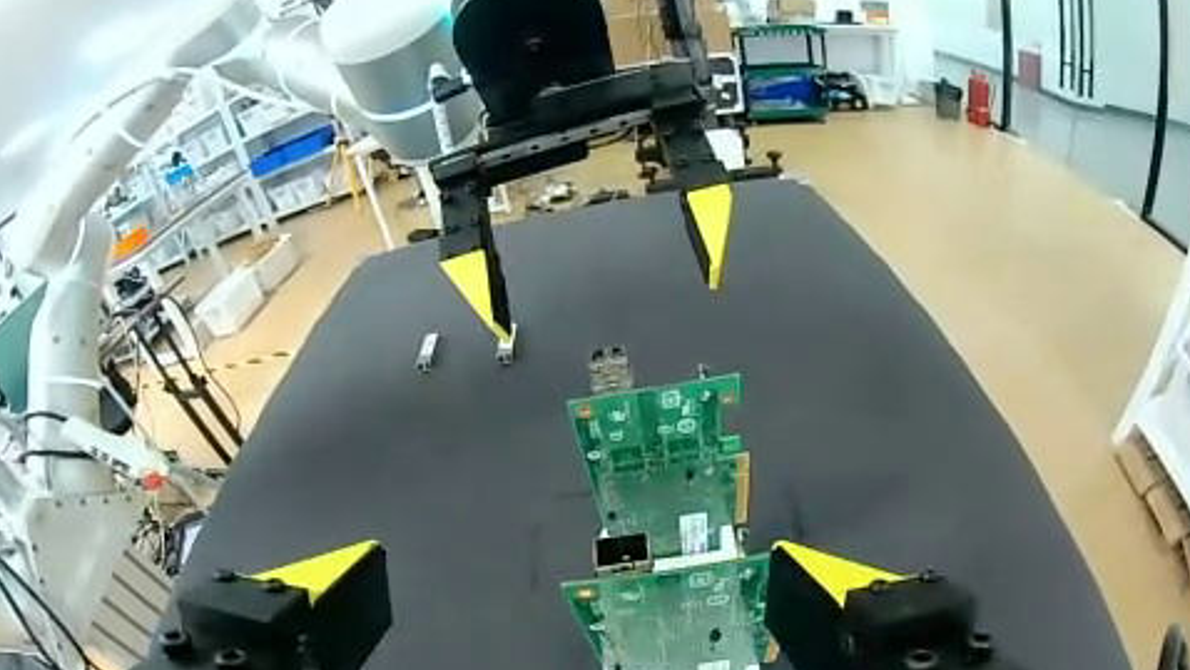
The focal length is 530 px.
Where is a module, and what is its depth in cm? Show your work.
Location: (670, 476)
Endpoints: (590, 481), (748, 459)
Size in the image = √((748 − 590)² + (481 − 459)²) = 160 px
True size ≈ 6.8 cm
Depth = focal length × true size / size in the image = 530 × 6.8 / 160 = 22.5 cm
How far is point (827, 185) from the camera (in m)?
2.400
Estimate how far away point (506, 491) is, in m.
0.357
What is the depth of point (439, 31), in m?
0.304
